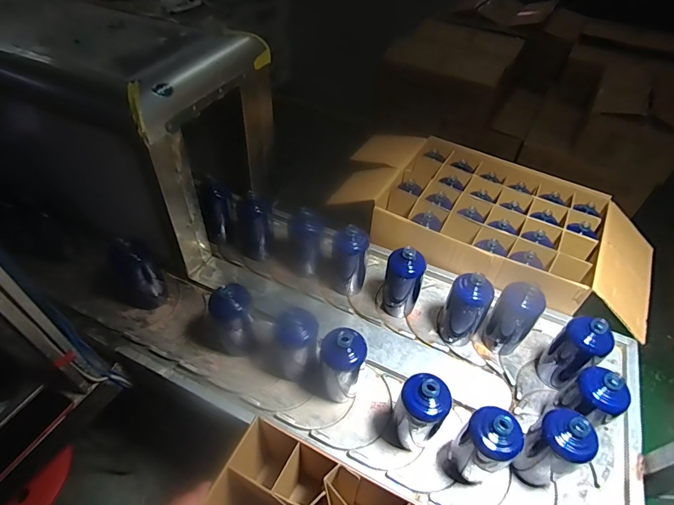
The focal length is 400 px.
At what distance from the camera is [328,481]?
1.987 feet

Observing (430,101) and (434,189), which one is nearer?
(434,189)

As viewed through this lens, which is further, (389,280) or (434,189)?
(434,189)

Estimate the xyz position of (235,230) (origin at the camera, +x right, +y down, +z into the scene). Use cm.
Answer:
(-26.1, -5.6, 103.2)

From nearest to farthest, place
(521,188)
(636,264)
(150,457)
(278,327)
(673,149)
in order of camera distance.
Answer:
(278,327), (636,264), (521,188), (150,457), (673,149)

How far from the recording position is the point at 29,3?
3.312ft

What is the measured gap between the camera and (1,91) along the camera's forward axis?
1.10 meters

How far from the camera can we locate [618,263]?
3.209 feet

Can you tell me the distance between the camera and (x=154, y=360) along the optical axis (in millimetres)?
834

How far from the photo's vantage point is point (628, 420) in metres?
0.79

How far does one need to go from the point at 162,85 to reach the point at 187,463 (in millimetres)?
1208

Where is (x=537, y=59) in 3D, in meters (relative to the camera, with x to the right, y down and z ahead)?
(1.052, -1.017, 2.115)

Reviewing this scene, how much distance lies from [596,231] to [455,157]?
426 millimetres

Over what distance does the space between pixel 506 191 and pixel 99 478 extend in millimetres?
1518

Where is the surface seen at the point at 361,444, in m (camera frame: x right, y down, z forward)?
(0.044, 0.350, 0.732)

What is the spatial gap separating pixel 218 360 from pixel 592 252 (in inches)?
36.56

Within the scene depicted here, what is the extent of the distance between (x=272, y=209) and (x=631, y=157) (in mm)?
1484

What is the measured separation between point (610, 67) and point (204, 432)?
7.720 feet

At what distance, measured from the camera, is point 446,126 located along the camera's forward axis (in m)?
1.75

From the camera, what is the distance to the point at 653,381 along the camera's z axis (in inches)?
65.85

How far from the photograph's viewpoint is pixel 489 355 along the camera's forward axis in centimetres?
87.6

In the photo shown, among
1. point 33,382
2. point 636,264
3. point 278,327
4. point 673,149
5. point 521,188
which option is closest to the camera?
point 278,327

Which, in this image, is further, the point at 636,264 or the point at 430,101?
the point at 430,101
